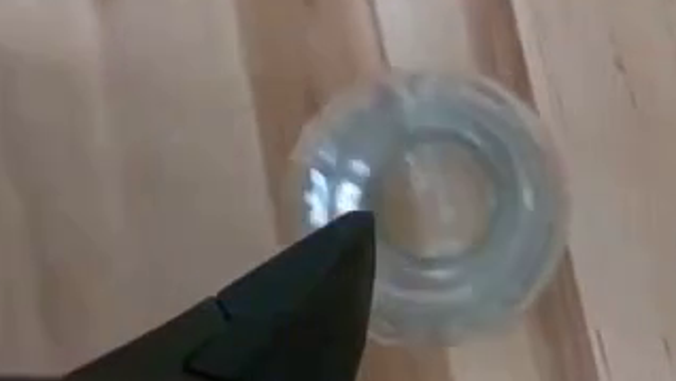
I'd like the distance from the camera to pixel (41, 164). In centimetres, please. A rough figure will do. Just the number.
23
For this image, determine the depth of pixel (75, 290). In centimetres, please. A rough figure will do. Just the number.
23
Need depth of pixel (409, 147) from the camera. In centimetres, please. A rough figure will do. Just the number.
21
